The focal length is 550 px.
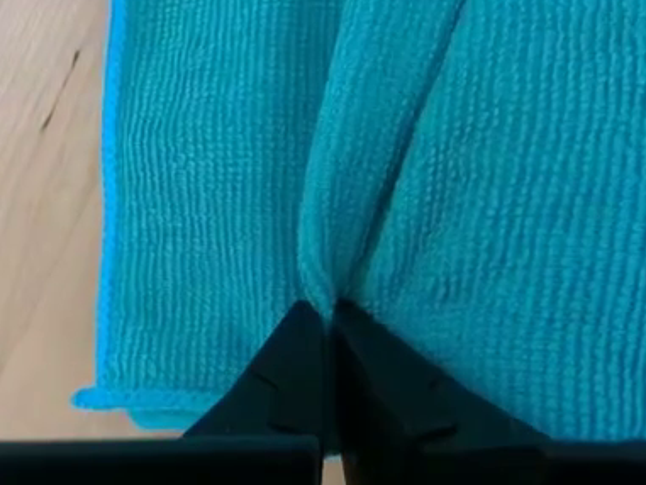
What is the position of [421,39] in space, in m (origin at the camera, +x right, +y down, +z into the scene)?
(0.018, -0.039, 0.107)

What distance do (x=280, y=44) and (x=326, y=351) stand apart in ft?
0.208

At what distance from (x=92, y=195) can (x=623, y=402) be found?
0.365 ft

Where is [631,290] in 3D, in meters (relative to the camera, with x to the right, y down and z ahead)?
(0.052, 0.008, 0.098)

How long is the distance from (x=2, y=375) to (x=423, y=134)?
10.7cm

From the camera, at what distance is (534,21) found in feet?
0.340

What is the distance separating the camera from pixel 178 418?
107 mm

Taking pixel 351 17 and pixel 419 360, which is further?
pixel 351 17

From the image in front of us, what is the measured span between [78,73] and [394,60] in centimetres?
7.2

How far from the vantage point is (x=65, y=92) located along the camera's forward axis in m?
0.122

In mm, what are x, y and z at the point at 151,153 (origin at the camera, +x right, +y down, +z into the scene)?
(-36, -19, 112)

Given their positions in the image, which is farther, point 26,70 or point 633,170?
point 26,70

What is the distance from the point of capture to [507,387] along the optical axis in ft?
0.317

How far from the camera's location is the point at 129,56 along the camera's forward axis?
0.381 feet

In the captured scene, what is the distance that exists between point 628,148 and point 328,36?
59 millimetres

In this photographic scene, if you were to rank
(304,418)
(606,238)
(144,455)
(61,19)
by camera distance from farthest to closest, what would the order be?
(61,19) > (606,238) > (304,418) > (144,455)

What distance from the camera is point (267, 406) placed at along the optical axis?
2.55 inches

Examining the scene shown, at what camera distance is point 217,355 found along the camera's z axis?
0.347 feet

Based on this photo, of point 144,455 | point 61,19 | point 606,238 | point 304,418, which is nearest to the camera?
point 144,455

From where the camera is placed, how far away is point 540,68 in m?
0.103

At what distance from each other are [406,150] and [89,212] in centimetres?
7.1

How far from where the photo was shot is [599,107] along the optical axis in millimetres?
101

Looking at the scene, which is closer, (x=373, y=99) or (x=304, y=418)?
(x=304, y=418)
